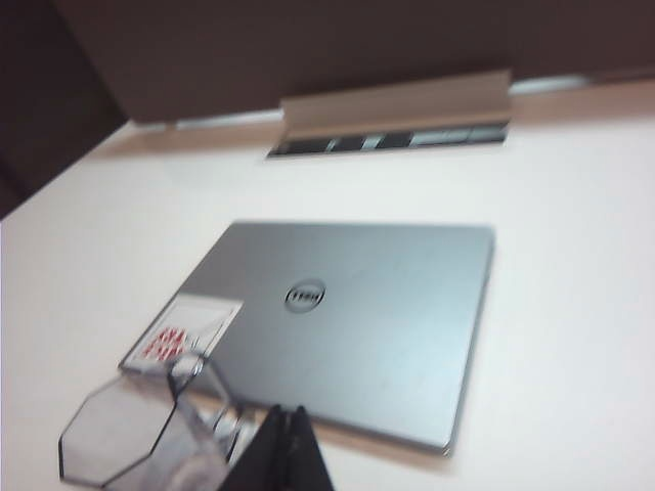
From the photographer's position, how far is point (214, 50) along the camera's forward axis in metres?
0.798

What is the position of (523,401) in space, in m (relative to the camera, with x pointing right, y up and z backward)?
(0.135, -0.112, -0.331)

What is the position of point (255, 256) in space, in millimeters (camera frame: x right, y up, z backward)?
(-88, -14, -525)

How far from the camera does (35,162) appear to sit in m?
2.172

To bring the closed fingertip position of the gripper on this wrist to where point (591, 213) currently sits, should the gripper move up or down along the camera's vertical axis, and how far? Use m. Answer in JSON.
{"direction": "up", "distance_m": 0.067}

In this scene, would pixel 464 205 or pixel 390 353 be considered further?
pixel 464 205

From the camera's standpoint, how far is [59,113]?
2.321 m

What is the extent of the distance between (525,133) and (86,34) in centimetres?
80.5

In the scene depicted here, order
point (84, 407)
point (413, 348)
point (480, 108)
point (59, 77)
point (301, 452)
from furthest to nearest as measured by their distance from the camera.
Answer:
point (59, 77), point (480, 108), point (413, 348), point (84, 407), point (301, 452)

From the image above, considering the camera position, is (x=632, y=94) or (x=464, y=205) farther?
(x=632, y=94)

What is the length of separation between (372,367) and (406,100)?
0.466m

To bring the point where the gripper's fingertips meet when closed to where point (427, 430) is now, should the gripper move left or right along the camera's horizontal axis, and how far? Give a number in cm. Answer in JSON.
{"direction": "right", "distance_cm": 7.2}

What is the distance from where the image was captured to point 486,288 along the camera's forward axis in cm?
41.9

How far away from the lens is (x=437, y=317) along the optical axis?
0.384 m

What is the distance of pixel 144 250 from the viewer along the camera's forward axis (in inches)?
25.53

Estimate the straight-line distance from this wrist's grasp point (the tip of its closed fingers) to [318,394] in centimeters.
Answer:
27.9

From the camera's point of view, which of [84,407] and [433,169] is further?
[433,169]

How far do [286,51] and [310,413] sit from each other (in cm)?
59.2

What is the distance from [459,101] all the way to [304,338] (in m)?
0.441

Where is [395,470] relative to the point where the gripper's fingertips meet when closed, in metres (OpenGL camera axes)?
(0.052, -0.118, -0.226)

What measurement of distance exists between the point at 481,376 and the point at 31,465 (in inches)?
15.81

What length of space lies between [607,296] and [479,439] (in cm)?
16.2

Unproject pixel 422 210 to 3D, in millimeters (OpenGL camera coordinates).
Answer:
(102, 39, -535)

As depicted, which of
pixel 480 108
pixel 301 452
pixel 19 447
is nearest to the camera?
pixel 301 452

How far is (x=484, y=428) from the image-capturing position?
0.325 metres

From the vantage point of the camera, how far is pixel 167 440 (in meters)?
0.281

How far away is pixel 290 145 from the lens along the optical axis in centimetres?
77.1
